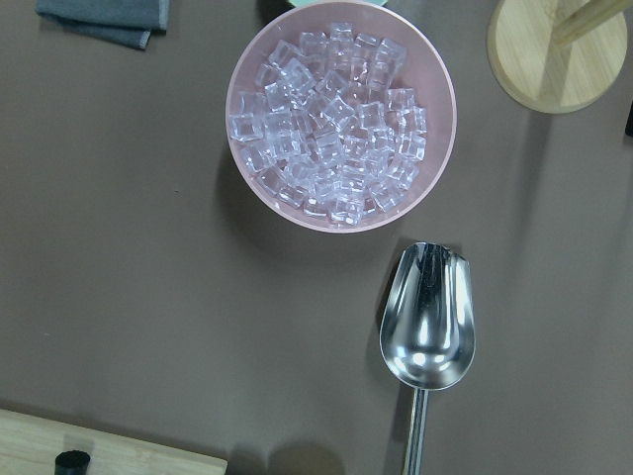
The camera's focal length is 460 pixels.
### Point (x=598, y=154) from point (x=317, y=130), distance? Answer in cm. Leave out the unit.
31.4

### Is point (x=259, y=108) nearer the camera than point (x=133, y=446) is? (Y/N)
Y.

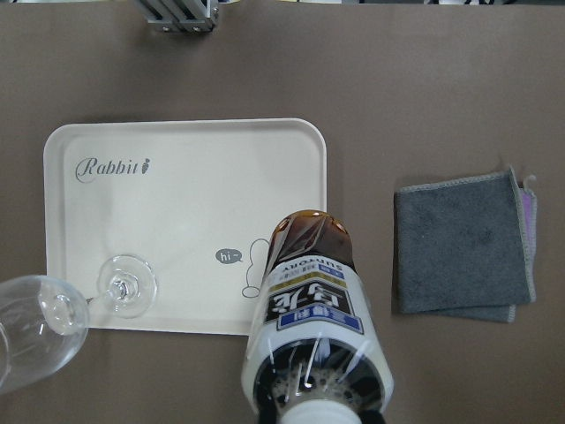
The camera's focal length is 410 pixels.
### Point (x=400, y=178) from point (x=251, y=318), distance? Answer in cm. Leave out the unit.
21.1

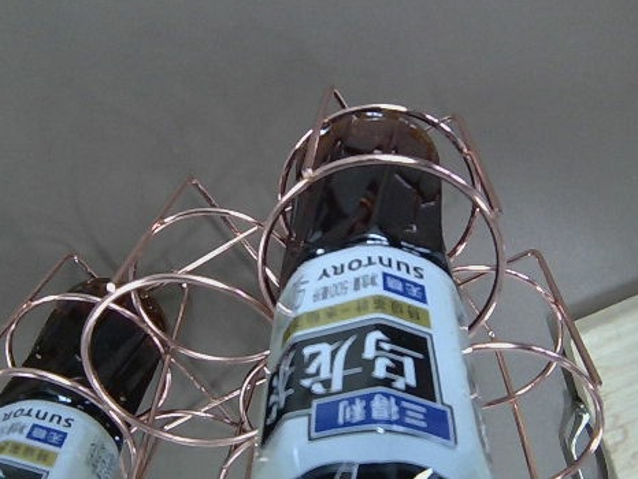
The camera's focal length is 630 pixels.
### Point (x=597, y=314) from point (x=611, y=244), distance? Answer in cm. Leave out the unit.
4.6

